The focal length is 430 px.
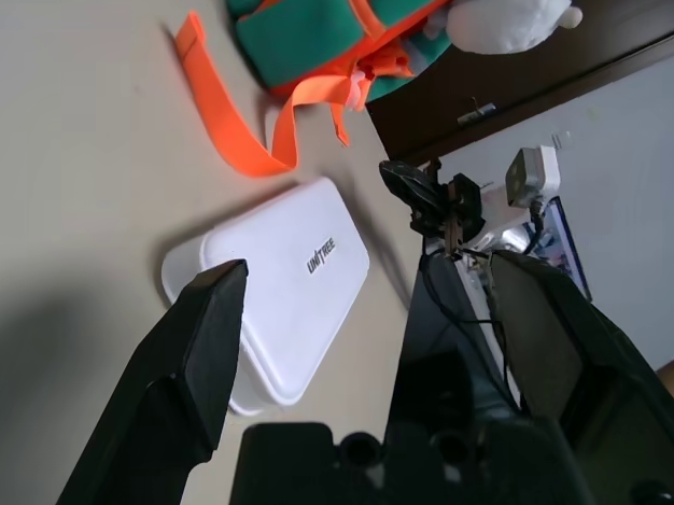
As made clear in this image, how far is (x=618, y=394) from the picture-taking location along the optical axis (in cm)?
7.2

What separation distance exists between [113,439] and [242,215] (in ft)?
0.55

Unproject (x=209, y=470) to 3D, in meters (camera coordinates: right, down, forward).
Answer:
(-0.053, 0.090, 0.175)

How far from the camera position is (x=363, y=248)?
0.38 m

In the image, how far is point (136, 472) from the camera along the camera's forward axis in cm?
6.9

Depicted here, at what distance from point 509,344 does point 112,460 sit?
0.303 feet

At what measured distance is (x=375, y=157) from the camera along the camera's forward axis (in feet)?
2.22

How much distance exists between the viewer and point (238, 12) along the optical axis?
366 mm

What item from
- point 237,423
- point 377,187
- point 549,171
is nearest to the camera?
point 237,423

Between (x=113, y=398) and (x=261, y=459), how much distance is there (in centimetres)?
3.1

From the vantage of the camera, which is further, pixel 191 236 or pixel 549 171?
pixel 549 171

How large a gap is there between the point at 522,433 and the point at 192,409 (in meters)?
0.06

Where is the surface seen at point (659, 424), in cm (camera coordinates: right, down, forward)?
(4.9, 2.6, 6.4)

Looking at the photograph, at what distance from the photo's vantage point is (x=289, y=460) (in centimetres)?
6.0

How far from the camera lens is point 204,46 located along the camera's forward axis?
27.1 cm

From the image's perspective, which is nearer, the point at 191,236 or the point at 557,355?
the point at 557,355

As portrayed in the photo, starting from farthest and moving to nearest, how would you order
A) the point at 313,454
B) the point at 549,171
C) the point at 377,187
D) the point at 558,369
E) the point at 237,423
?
the point at 377,187
the point at 549,171
the point at 237,423
the point at 558,369
the point at 313,454

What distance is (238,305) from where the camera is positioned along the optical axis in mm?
117

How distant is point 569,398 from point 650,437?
16mm

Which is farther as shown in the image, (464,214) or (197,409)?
(464,214)

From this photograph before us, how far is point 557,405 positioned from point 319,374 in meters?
0.21

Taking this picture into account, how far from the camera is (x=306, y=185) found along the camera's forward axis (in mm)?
315

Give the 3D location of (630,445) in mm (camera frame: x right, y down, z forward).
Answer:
(48, 31, 69)
